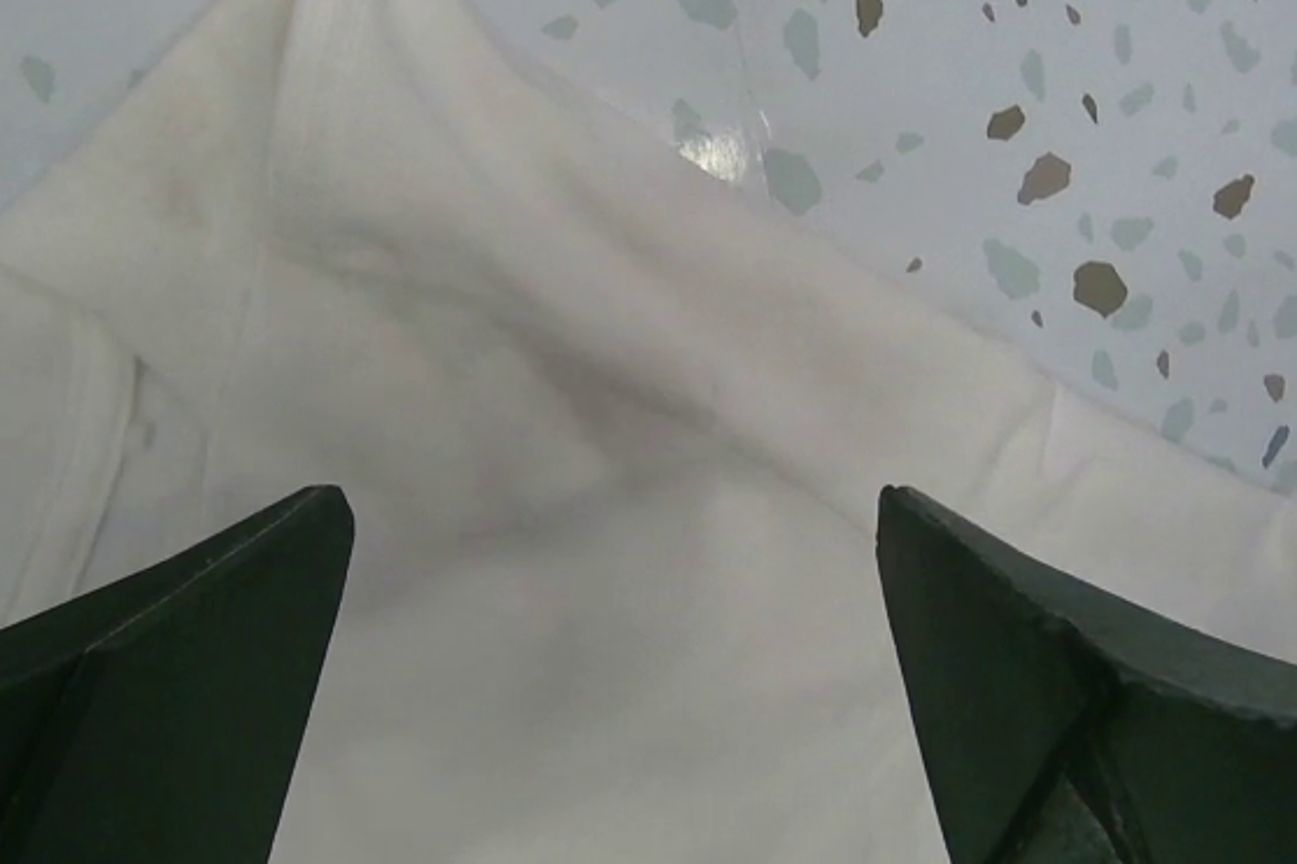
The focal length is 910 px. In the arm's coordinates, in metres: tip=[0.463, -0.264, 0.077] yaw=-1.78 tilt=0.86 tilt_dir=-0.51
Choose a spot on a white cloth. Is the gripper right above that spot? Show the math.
White cloth: pixel (611, 411)
Where the gripper would land: (526, 450)
Error right in the image ~ 0.020 m
Error up in the image ~ 0.008 m
Image right, in the arm's axes = (cos(yaw), sin(yaw)) = (cos(-1.78), sin(-1.78)) = (-0.208, -0.978)
Image up, in the arm's axes = (-sin(yaw), cos(yaw)) = (0.978, -0.208)
Move = error right * image right + error up * image up = 0.020 * (-0.208, -0.978) + 0.008 * (0.978, -0.208) = (0.004, -0.021) m
Goal = tip + move = (0.463, -0.264) + (0.004, -0.021) = (0.467, -0.285) m
Distance to move = sqrt(0.004**2 + (-0.021)**2) = 0.021 m
Lined up (within 0.02 m)? 0.021 >= 0.02, so no
